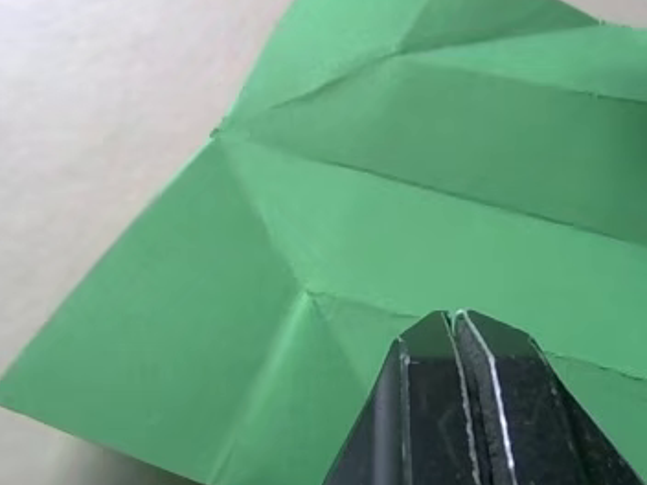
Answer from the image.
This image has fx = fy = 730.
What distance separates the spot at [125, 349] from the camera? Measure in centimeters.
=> approx. 10.8 centimeters
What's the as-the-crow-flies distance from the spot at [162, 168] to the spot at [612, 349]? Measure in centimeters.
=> approx. 9.4 centimeters
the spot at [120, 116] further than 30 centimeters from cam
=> no
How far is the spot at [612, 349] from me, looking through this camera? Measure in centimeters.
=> approx. 11.3 centimeters
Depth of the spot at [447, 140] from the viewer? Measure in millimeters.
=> approx. 147 millimeters
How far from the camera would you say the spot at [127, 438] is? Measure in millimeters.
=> approx. 101 millimeters
